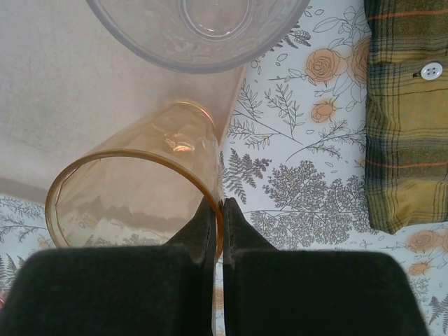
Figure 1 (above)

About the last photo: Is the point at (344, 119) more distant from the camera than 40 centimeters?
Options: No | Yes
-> No
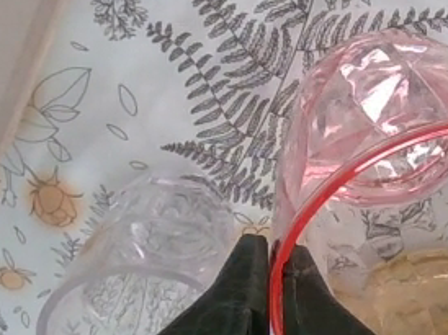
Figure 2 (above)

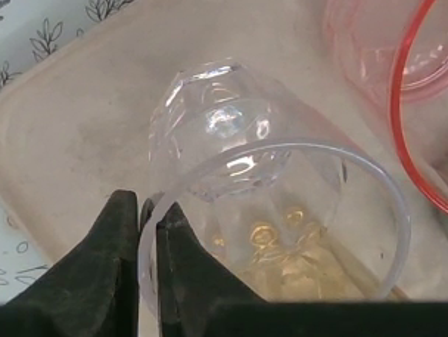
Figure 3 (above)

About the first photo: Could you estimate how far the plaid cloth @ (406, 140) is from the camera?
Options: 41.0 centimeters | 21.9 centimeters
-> 21.9 centimeters
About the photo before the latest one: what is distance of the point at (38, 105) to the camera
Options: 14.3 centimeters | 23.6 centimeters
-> 23.6 centimeters
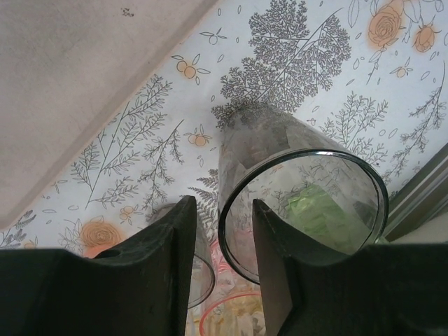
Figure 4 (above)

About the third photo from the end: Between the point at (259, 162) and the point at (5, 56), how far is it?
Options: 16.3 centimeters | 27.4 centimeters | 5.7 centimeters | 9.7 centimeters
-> 9.7 centimeters
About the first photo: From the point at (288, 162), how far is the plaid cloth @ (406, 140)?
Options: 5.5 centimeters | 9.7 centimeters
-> 9.7 centimeters
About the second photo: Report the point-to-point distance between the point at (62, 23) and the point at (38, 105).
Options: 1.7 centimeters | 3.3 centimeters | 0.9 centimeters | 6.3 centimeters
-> 3.3 centimeters
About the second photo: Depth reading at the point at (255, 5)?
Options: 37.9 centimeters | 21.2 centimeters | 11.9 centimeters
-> 21.2 centimeters
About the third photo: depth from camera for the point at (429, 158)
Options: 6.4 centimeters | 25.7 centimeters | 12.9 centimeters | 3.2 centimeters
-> 25.7 centimeters
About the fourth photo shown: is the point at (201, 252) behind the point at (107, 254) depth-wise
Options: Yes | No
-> Yes
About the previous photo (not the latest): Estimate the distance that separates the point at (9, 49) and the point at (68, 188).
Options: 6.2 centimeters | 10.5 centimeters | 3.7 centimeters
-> 6.2 centimeters
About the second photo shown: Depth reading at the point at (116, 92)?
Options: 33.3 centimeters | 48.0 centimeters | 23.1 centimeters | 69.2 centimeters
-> 23.1 centimeters
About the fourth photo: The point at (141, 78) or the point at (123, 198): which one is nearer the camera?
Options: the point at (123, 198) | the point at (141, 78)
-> the point at (141, 78)
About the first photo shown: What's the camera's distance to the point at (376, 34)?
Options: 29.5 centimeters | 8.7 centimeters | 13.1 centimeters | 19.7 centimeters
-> 19.7 centimeters
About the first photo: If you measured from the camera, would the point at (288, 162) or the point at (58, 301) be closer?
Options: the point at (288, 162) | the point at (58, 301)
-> the point at (58, 301)
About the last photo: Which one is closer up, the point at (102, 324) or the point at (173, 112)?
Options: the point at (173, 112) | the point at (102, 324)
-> the point at (102, 324)
